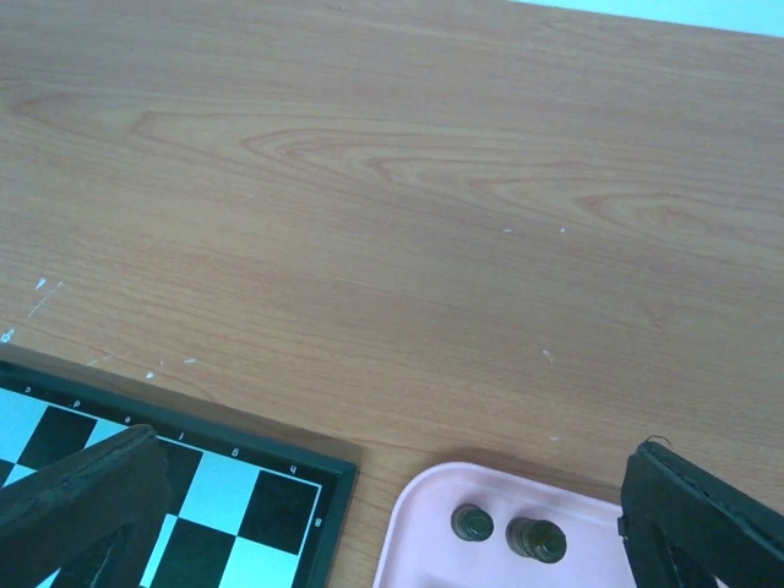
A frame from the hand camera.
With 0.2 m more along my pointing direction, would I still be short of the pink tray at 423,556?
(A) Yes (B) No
(B) No
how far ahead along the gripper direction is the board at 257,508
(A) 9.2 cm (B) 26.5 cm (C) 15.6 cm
(A) 9.2 cm
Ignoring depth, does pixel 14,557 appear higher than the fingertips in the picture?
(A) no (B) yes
(A) no
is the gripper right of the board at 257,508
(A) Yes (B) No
(A) Yes
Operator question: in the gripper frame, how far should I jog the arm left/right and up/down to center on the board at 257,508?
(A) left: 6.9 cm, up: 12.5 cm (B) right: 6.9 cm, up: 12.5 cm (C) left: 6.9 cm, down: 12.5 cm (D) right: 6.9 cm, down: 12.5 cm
(C) left: 6.9 cm, down: 12.5 cm
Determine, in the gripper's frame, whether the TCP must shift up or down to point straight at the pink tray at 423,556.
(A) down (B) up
(A) down
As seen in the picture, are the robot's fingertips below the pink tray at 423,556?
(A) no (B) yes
(A) no
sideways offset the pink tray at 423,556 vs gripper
Right: 1.2 cm
